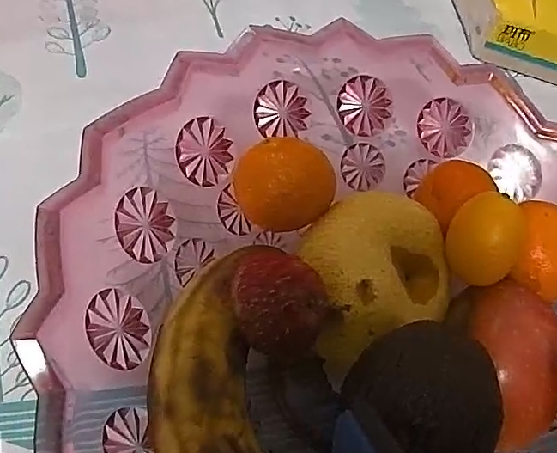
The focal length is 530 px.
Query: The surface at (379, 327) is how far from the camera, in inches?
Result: 7.1 inches.
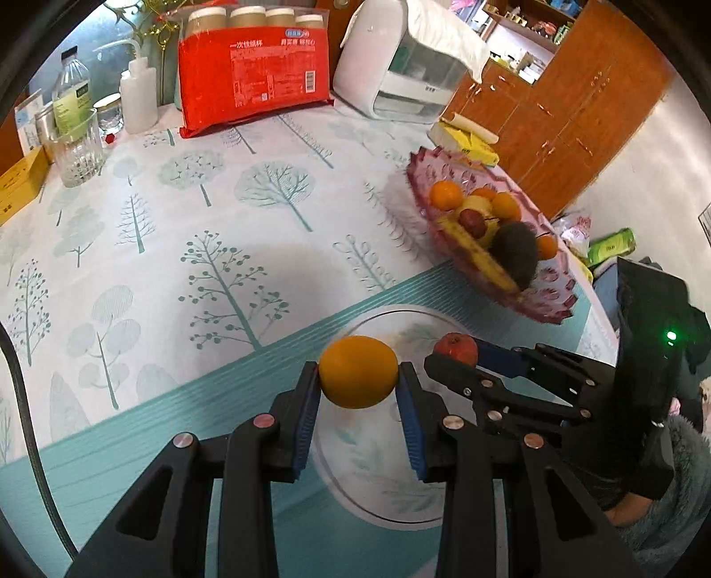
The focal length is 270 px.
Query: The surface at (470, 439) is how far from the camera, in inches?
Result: 2.7 inches.
